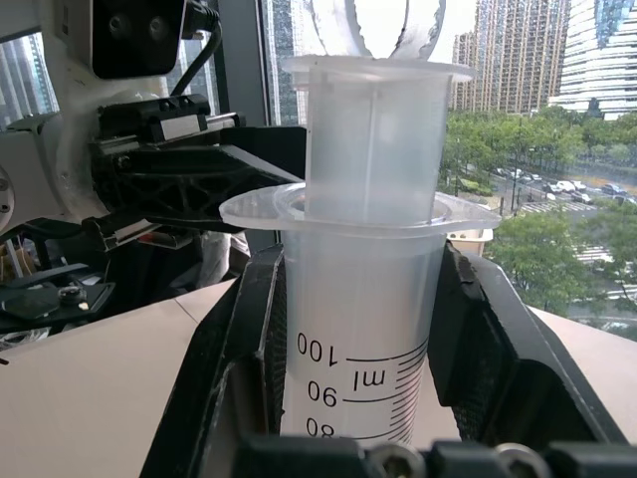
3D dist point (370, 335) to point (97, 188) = 12.5 cm
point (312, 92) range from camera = 7.4 cm
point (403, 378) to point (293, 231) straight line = 4.0 cm
